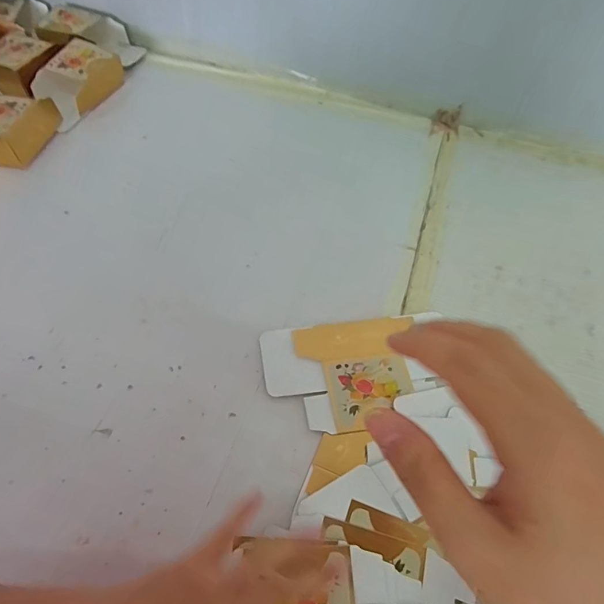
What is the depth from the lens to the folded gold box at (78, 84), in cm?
55.3
